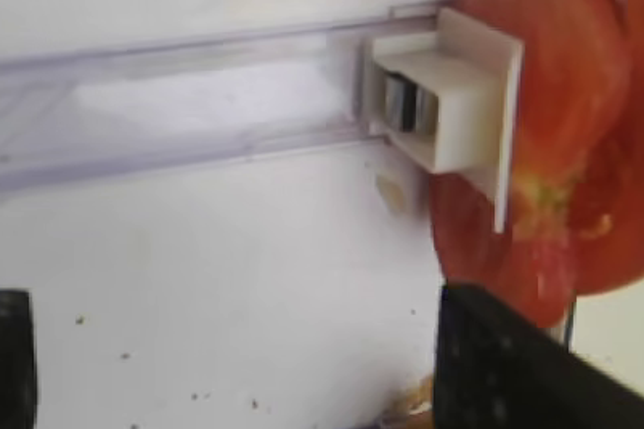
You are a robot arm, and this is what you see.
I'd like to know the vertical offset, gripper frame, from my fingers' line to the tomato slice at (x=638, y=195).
Up by 4 millimeters.

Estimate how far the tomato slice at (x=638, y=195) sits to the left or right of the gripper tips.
Right by 84 millimeters.

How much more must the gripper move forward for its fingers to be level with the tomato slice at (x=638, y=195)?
47 millimeters.

